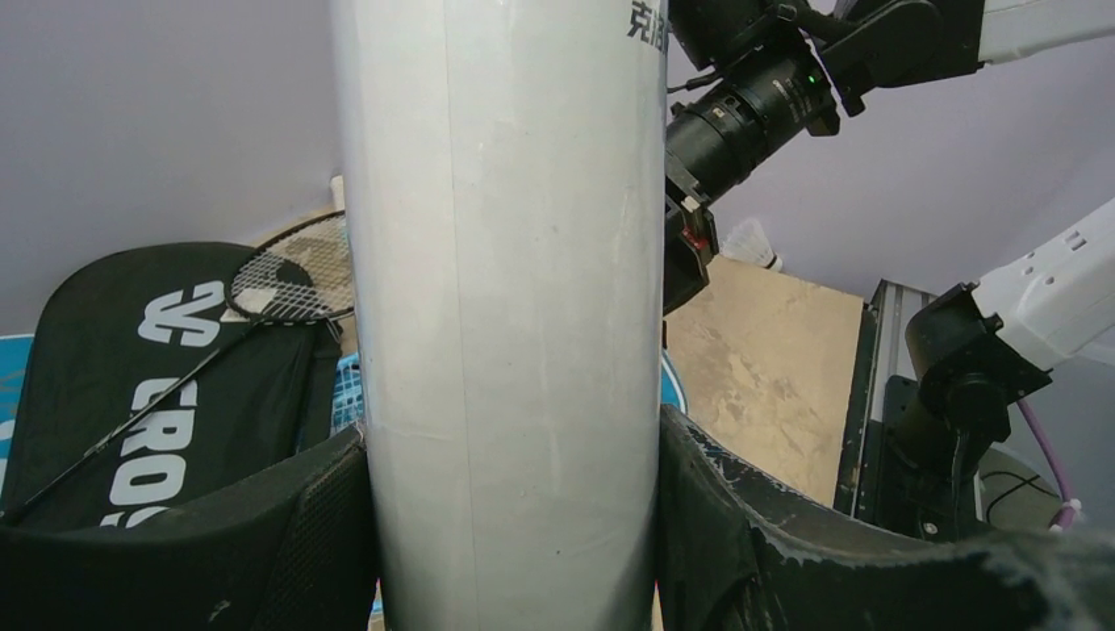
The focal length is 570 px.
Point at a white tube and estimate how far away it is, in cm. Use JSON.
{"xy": [505, 91], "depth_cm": 7.8}
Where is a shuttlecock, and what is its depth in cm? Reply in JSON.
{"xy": [744, 246], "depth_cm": 74.7}
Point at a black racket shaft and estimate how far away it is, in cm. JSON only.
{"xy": [33, 500], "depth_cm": 37.4}
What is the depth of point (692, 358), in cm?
57.6
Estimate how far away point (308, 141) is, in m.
0.745
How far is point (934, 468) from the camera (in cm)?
45.2
